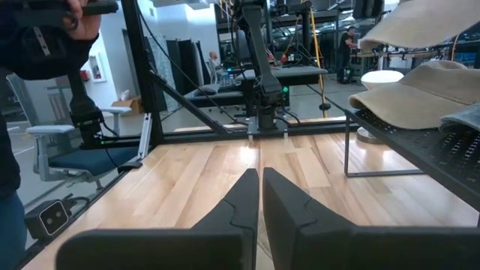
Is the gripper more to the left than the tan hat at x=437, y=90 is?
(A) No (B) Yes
(B) Yes
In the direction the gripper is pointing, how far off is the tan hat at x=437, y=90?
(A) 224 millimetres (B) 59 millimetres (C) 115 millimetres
(A) 224 millimetres
